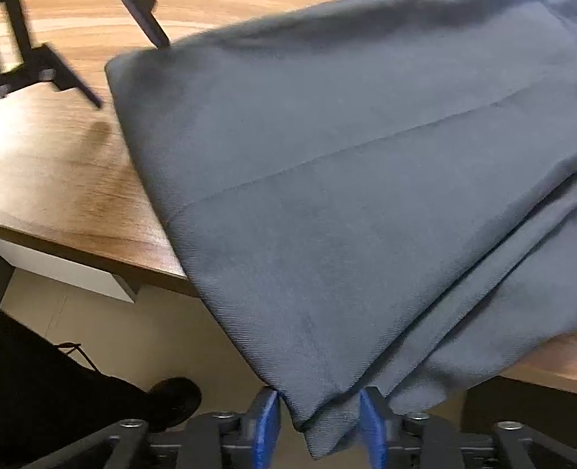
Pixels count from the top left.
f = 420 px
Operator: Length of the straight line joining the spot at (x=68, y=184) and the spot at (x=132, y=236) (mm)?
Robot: Approx. 61 millimetres.
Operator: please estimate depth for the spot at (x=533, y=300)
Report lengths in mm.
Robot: Approx. 150 millimetres.
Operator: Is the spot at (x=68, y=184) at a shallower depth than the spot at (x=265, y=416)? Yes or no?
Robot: No.
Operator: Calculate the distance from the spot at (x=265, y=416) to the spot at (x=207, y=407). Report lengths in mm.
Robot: Approx. 836 millimetres.
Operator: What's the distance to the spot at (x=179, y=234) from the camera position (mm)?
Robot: Approx. 177 millimetres.
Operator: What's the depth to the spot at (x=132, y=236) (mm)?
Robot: Approx. 205 millimetres.
